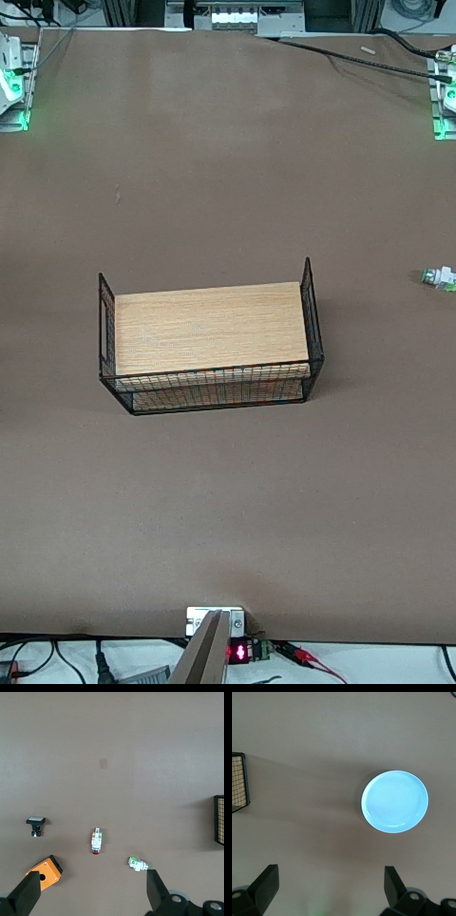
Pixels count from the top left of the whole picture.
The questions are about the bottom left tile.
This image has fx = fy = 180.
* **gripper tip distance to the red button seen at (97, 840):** 0.403 m
